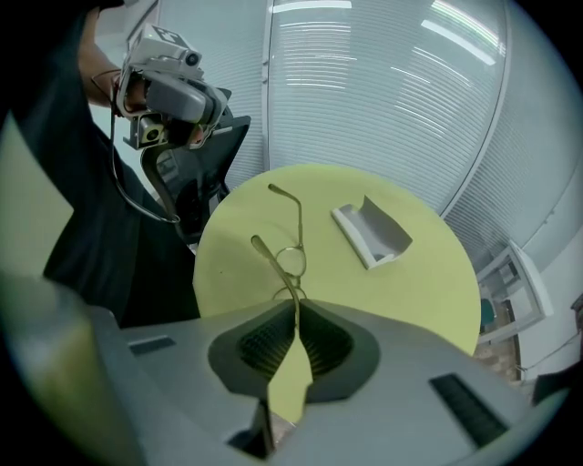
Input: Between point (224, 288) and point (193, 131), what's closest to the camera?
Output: point (193, 131)
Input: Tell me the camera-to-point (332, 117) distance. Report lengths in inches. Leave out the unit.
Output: 20.2
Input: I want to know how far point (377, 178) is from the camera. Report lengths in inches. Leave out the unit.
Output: 21.1
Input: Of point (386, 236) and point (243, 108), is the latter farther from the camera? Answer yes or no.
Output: yes
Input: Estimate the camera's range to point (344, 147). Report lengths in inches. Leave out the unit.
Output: 23.1
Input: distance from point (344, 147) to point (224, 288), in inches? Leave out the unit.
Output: 28.6
